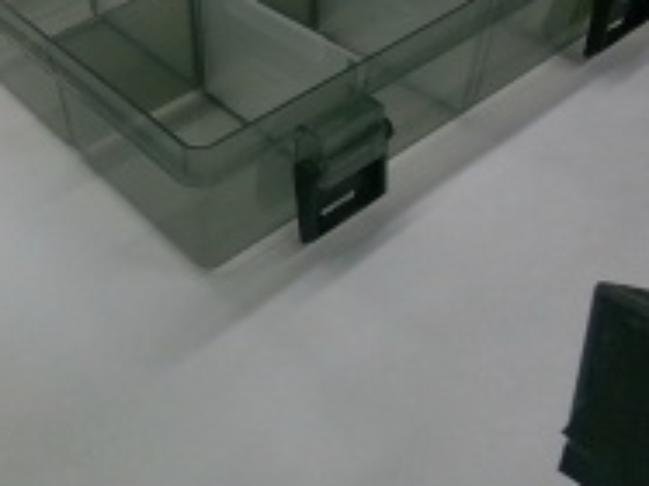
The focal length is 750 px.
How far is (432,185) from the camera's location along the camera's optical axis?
218 mm

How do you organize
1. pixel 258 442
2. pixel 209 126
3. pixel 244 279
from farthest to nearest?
pixel 209 126, pixel 244 279, pixel 258 442

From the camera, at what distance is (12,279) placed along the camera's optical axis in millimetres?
184

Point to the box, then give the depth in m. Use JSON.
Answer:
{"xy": [244, 19], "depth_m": 0.203}

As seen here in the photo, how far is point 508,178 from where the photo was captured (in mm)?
221

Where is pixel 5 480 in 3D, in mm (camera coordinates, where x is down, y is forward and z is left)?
(51, 148, 67)

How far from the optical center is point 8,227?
0.197 m

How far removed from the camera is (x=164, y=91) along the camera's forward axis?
0.747 ft

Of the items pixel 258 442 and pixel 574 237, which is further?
pixel 574 237

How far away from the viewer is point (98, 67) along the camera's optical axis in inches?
7.99

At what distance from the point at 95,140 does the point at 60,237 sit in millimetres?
28

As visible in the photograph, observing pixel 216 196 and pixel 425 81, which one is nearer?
pixel 216 196

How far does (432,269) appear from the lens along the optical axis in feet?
0.647

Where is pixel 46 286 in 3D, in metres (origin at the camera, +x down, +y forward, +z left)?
(0.011, 0.184, 0.071)

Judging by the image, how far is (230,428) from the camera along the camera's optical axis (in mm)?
162

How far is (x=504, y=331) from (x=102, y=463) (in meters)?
0.097

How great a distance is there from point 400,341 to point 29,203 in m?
0.108

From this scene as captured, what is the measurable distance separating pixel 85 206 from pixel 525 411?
0.122 meters
